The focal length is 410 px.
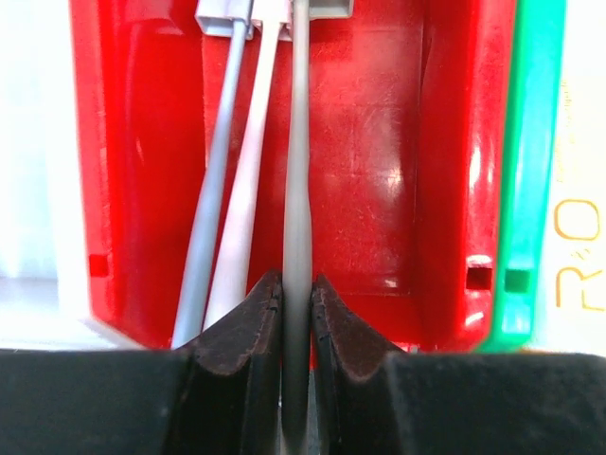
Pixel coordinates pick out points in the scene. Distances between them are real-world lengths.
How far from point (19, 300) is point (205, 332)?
14.7 centimetres

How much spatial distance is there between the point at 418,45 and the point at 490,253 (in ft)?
0.343

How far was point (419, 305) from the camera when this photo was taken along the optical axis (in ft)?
0.547

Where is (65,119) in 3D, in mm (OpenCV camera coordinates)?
(-68, -31, 117)

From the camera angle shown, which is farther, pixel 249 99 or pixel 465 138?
pixel 249 99

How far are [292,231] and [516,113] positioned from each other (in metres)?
0.070

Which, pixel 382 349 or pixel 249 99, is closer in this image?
pixel 382 349

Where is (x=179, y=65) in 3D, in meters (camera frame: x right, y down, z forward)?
(-0.048, -0.062, 0.158)

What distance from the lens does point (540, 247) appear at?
107 mm

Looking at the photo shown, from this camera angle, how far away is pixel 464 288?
0.111 metres

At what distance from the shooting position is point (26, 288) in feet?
0.649

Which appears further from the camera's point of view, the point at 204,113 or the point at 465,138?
the point at 204,113

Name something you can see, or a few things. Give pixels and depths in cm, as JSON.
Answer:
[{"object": "slim grey-white toothbrush", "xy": [297, 190], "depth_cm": 13.5}]

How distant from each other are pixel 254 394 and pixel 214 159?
0.113 metres

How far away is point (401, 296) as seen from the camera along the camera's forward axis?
0.187 meters

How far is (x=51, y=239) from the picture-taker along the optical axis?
20.9 cm

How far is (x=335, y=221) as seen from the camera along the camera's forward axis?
18.8cm

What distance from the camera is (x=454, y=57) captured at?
0.117m
